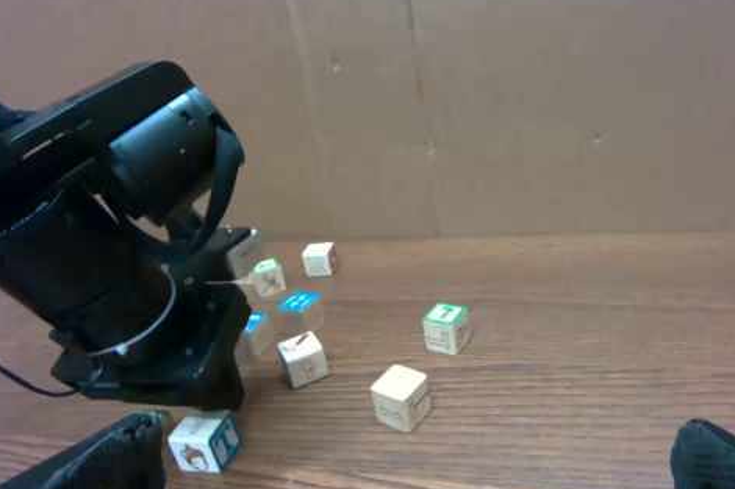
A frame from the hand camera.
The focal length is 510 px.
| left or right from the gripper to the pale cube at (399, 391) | left |
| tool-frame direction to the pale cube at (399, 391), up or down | down |
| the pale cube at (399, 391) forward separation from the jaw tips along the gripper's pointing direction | 0.20 m |
